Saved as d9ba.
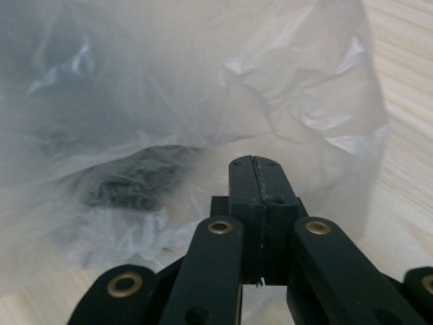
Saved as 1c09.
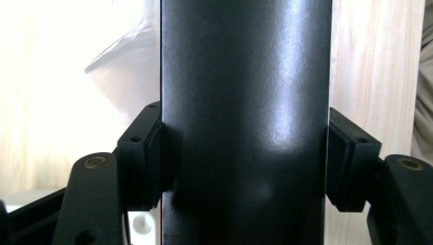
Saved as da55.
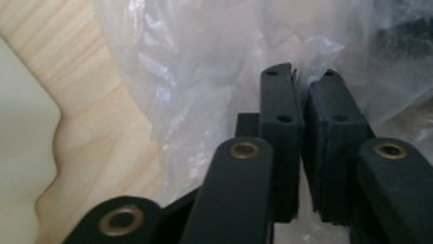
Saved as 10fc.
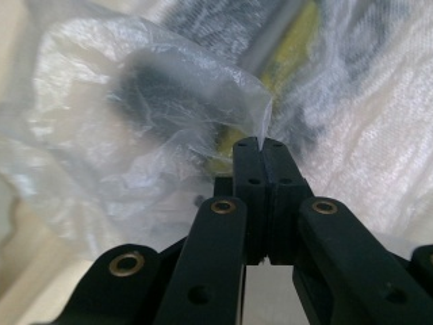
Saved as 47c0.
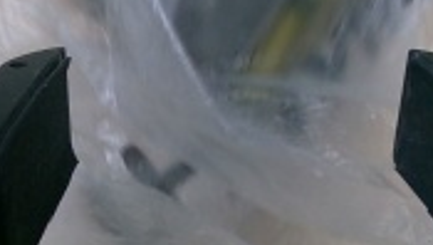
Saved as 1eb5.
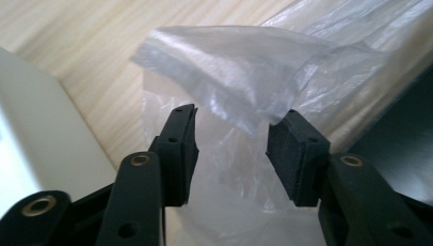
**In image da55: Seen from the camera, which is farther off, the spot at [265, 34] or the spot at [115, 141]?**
The spot at [115, 141].

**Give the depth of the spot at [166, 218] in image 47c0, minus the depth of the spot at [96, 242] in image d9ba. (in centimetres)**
2.4 centimeters.

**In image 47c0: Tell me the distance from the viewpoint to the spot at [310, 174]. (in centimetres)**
17.0 centimeters.

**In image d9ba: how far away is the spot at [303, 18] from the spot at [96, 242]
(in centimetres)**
17.2 centimeters.

